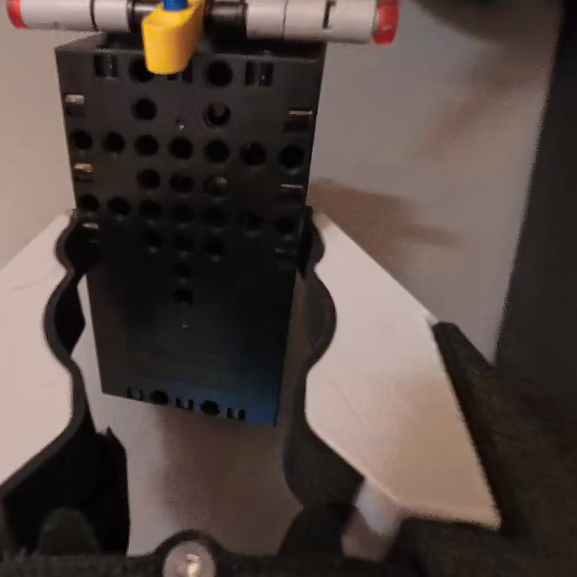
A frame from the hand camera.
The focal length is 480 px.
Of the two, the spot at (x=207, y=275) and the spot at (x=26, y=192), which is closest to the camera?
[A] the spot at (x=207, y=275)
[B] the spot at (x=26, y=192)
A

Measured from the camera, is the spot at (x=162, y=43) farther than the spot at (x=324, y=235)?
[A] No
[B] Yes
A

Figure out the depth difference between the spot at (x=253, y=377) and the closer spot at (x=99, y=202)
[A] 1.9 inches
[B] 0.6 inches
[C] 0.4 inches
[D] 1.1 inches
D

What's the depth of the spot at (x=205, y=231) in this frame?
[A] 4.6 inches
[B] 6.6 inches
A

